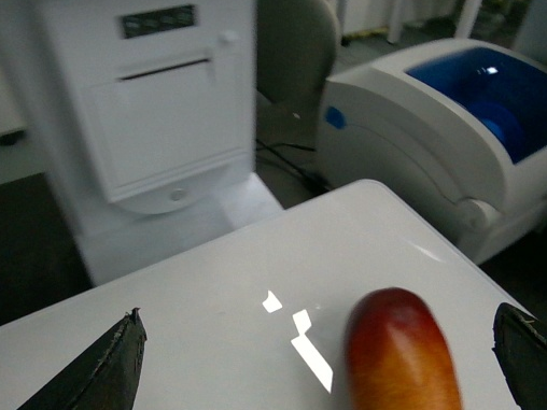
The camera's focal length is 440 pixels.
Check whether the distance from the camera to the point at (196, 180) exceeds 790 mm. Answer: no
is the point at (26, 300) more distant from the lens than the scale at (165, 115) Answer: yes
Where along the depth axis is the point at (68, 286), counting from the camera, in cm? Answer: 41.9 cm
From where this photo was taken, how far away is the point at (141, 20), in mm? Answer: 265 mm
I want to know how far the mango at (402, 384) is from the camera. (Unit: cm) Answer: 21.8 cm
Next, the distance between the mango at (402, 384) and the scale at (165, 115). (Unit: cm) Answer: 22.9 cm
